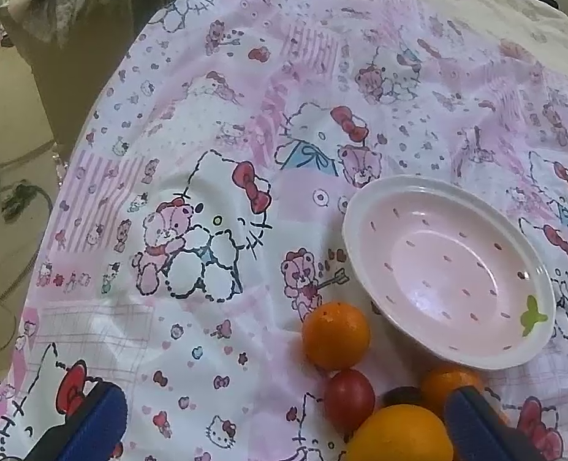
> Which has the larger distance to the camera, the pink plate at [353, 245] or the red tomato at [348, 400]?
pink plate
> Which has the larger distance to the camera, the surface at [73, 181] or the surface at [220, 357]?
surface at [73, 181]
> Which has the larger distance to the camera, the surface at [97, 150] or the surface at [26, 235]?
surface at [26, 235]
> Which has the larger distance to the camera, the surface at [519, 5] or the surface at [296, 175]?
surface at [519, 5]
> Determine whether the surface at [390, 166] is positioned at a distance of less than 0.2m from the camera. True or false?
False
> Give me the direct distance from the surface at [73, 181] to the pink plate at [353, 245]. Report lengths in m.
0.26
